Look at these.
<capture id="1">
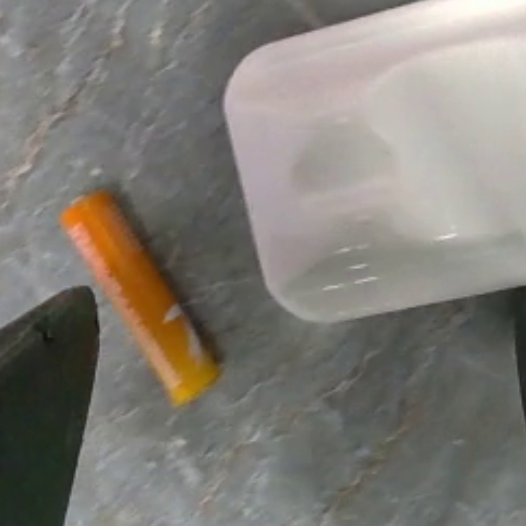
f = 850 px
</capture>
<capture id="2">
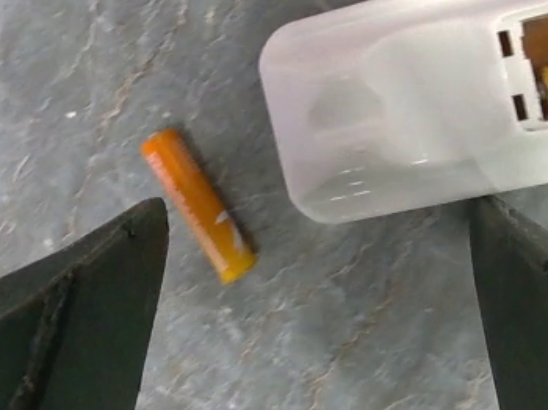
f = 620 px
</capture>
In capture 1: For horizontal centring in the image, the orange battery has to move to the right.
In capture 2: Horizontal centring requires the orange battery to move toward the right.
